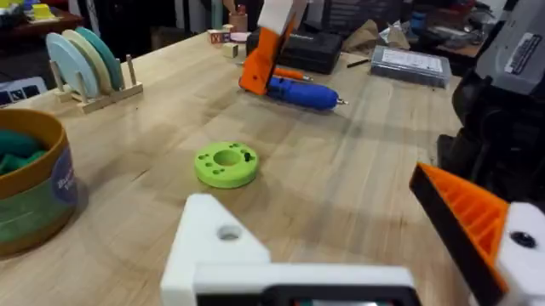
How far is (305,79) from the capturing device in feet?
2.40

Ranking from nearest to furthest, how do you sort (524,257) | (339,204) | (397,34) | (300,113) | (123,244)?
(524,257)
(123,244)
(339,204)
(300,113)
(397,34)

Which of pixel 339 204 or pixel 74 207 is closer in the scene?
pixel 74 207

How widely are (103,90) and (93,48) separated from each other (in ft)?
0.23

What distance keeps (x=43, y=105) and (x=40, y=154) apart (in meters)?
0.27

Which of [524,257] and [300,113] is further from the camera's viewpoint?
[300,113]

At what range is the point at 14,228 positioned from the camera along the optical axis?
0.29 m

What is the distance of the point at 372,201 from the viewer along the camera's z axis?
1.371 feet

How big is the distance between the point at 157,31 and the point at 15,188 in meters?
2.28

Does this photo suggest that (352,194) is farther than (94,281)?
Yes

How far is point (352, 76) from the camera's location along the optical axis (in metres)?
0.78

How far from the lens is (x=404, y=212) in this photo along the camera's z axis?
405 millimetres

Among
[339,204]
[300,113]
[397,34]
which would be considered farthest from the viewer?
[397,34]

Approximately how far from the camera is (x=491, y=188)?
16.04 inches

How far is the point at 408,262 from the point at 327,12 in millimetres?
1516

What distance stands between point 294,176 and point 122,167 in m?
0.24

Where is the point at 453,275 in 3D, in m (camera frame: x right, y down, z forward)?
(0.197, 0.129, 0.333)

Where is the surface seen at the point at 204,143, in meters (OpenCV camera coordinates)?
(-0.104, -0.021, 0.493)

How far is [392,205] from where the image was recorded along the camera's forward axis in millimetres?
414

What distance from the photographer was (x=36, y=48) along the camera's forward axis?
1406 mm

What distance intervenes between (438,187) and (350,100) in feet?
1.71

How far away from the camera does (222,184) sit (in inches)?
15.93

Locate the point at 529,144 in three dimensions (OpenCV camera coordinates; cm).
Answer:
(30.0, -1.4, 35.8)
